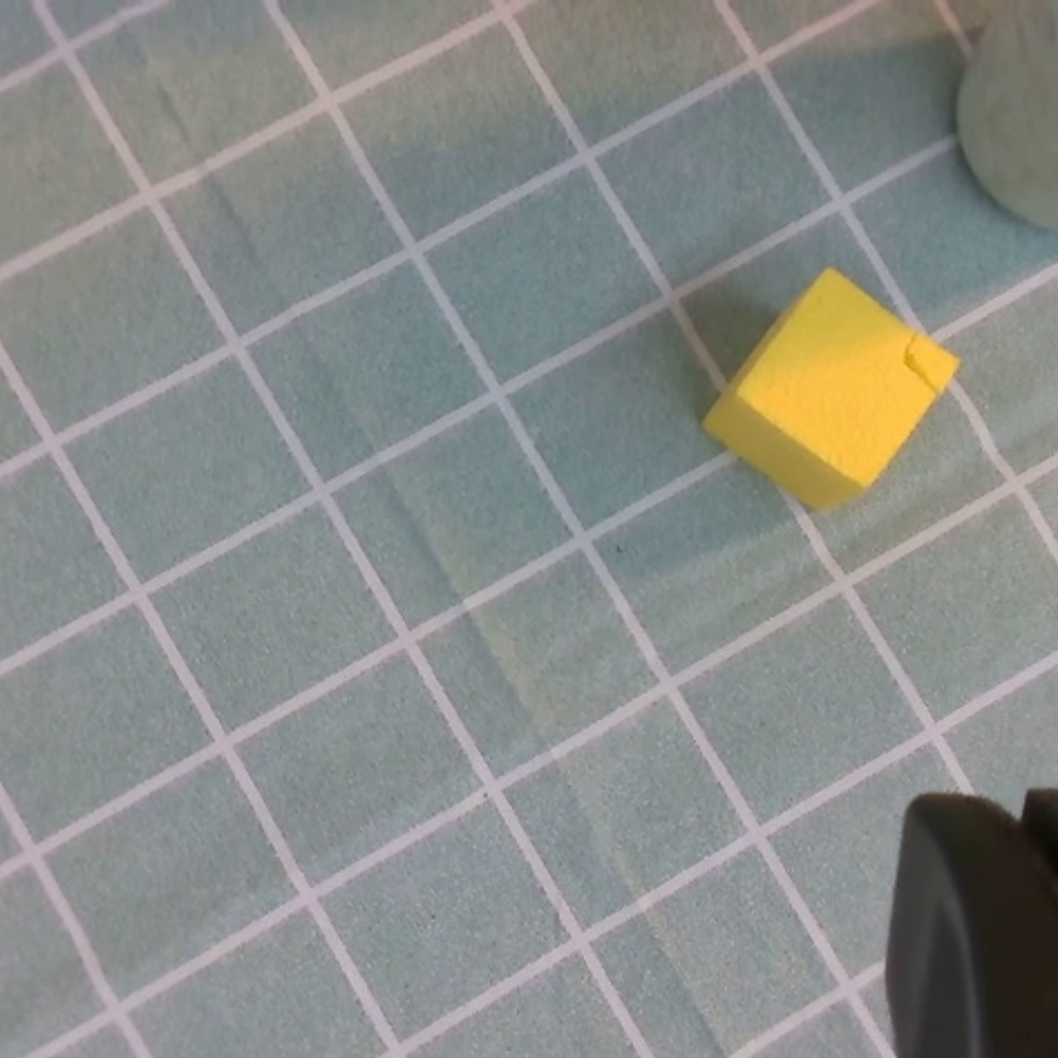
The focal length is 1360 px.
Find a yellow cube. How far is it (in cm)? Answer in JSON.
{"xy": [828, 397], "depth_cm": 29.3}
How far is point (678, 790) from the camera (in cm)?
32.1
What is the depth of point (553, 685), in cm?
32.1
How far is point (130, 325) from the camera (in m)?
0.33
